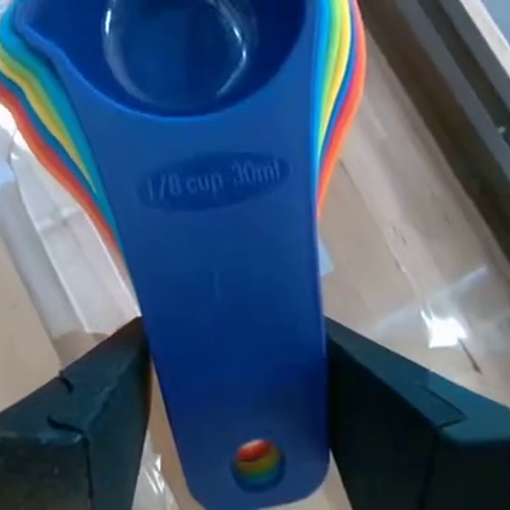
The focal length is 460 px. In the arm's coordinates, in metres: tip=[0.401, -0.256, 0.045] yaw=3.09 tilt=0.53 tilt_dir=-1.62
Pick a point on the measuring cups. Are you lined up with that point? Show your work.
Measuring cups: at (197, 128)
Going straight down, the gripper lands at: (235, 334)
Error right in the image: about -0.010 m
Error up in the image: about 0.034 m
Image right, in the arm's axes = (cos(yaw), sin(yaw)) = (cos(3.09), sin(3.09)) = (-0.999, 0.052)
Image up, in the arm's axes = (-sin(yaw), cos(yaw)) = (-0.052, -0.999)
Move = error right * image right + error up * image up = -0.010 * (-0.999, 0.052) + 0.034 * (-0.052, -0.999) = (0.008, -0.034) m
Target = tip + move = (0.401, -0.256) + (0.008, -0.034) = (0.409, -0.290) m
Distance to move = sqrt(0.008^2 + (-0.034)^2) = 0.035 m
Lined up (within 0.02 m)? 0.035 >= 0.02, so no
